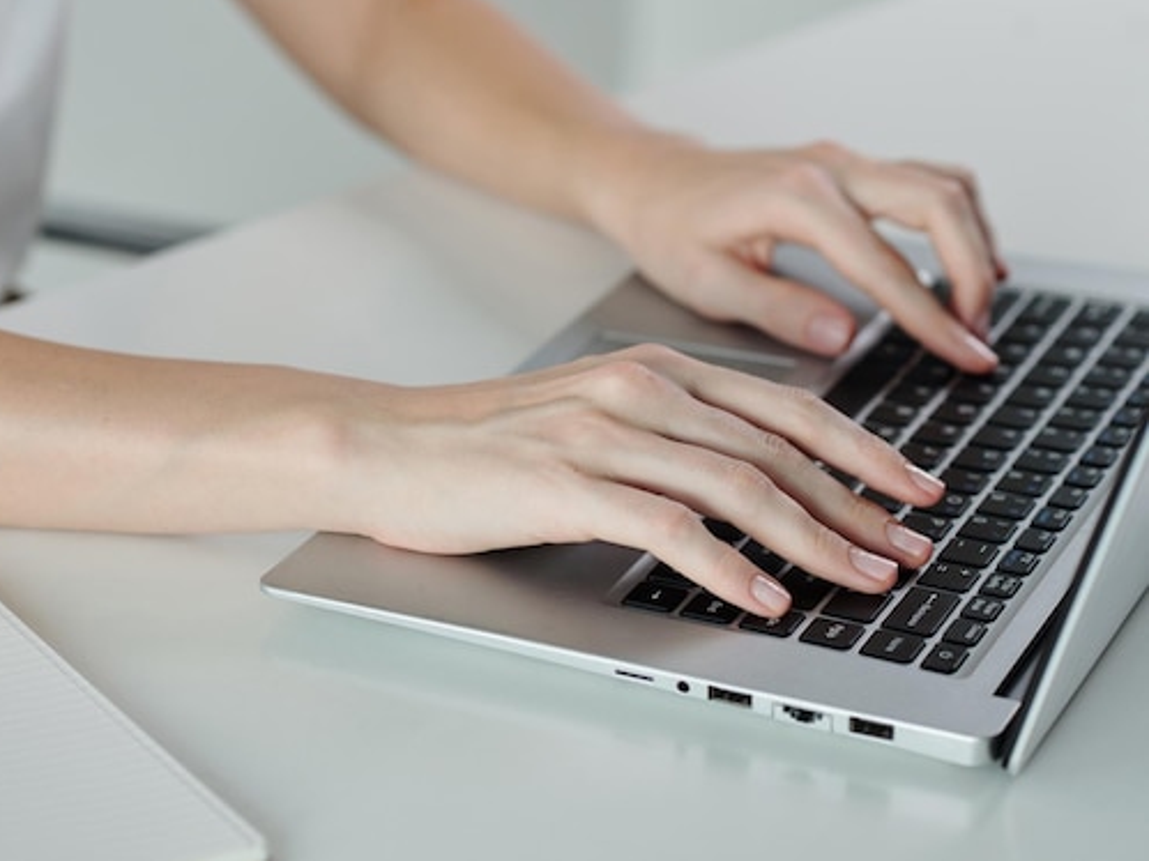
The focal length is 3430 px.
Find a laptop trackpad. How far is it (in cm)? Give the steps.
Position in the image: (717, 337)
Edge pixels: (592, 328), (873, 316)
Apparent span = √((873 − 592)² + (328 − 316)²) = 281 px
Physical span ≈ 9.5 cm
Depth = focal length × physical span / apparent span = 3430 × 9.5 / 281 = 116.0 cm
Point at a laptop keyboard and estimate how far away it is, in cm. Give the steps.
Position in the image: (986, 477)
Edge pixels: (756, 634), (1147, 316)
Apparent span = √((1147 − 756)² + (634 − 316)²) = 504 px
Physical span ≈ 15.1 cm
Depth = focal length × physical span / apparent span = 3430 × 15.1 / 504 = 102.8 cm
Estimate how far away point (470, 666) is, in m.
0.94
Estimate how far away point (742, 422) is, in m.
0.97
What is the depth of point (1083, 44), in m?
1.41
